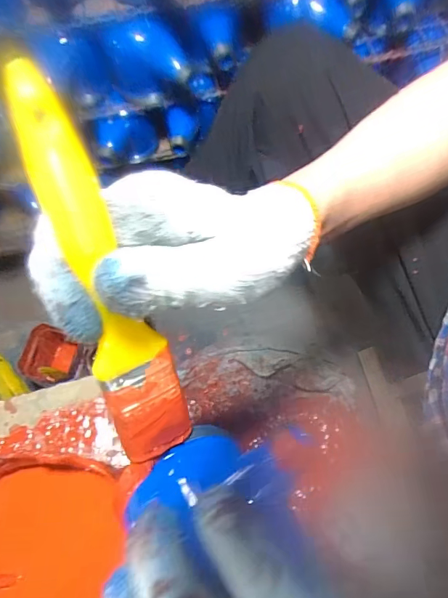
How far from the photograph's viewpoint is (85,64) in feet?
1.611

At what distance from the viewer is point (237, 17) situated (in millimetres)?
491

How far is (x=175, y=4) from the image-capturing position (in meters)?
0.454

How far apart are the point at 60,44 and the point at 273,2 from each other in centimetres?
23.7

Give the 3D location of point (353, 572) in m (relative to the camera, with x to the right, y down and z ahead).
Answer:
(0.169, 0.359, 0.502)

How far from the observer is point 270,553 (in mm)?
143

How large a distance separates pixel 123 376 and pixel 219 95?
0.466m

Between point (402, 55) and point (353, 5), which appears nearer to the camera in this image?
point (353, 5)

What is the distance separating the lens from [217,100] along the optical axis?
554mm

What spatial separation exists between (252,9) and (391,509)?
0.655 metres

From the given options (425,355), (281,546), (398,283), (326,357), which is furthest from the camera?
(326,357)

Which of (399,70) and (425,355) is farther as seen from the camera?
(399,70)

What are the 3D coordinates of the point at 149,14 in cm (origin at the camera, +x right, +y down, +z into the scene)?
(-7.7, -29.5, 45.4)

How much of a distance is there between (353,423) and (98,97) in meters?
0.577

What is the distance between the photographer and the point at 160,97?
0.530 m

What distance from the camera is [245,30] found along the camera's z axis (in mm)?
516

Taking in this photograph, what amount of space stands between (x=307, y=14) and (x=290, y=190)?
1.225ft

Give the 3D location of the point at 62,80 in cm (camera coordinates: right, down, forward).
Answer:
(-18.8, -25.5, 51.2)

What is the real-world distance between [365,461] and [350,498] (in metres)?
0.059

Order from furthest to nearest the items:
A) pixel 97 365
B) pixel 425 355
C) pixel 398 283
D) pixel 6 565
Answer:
pixel 425 355 > pixel 398 283 > pixel 6 565 > pixel 97 365

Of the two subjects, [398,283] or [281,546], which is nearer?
[281,546]

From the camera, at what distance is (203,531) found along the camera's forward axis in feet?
0.504

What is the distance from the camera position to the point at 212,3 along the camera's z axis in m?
0.459
